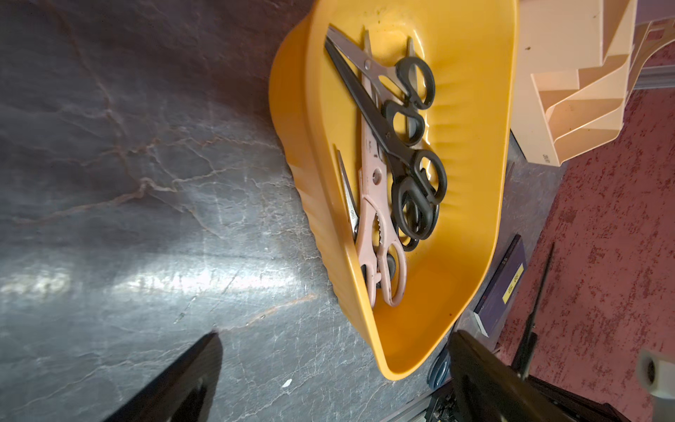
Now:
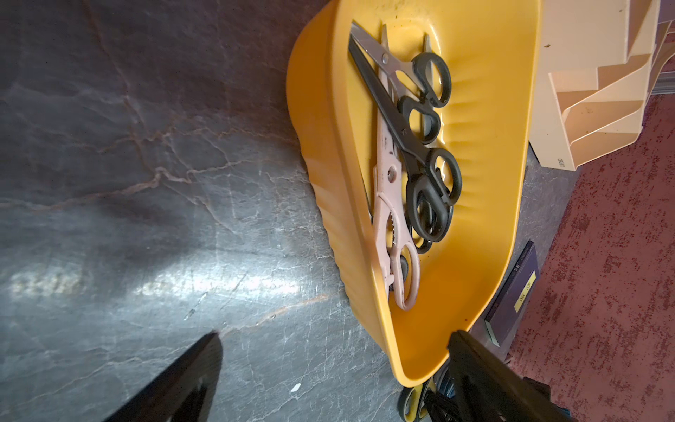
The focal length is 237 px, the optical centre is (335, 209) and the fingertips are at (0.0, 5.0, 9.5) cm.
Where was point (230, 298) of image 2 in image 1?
[220, 300]
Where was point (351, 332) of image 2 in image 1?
[340, 328]
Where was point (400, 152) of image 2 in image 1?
[384, 155]
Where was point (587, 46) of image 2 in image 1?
[565, 49]
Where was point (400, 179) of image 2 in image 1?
[385, 181]
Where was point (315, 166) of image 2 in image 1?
[299, 172]
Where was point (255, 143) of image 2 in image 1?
[240, 151]
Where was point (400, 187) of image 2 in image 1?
[386, 189]
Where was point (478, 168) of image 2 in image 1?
[462, 168]
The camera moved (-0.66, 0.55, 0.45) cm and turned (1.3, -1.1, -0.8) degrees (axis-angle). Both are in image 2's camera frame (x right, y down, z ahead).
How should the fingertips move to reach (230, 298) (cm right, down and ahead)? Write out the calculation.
Same point in image 1: (220, 300)
Lens distortion: small
Corrected for the turn = (220, 300) rotated by (-1.3, 1.1, 0.8) degrees = (223, 304)
Disparity in x = 223 - 230 = -7 px, too small to triangulate
Estimated depth ≈ 14.2 cm
Right of the camera ≈ -6.3 cm
Down from the camera ≈ 5.0 cm
From the fingertips = (right, down, depth) - fingertips = (-6.3, 5.0, 14.2) - (0.0, 5.0, 9.5) = (-6.3, 0.0, 4.7) cm
Between the fingers? no
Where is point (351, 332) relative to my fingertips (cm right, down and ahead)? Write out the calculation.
Same point in image 1: (340, 328)
Lens distortion: small
Corrected for the turn = (340, 328) rotated by (-1.3, 1.1, 0.8) degrees = (343, 335)
Disparity in x = 343 - 351 = -8 px, too small to triangulate
Estimated depth ≈ 21.9 cm
Right of the camera ≈ 1.5 cm
Down from the camera ≈ 10.7 cm
From the fingertips = (right, down, depth) - fingertips = (1.5, 10.7, 21.9) - (0.0, 5.0, 9.5) = (1.5, 5.7, 12.4) cm
Between the fingers? no
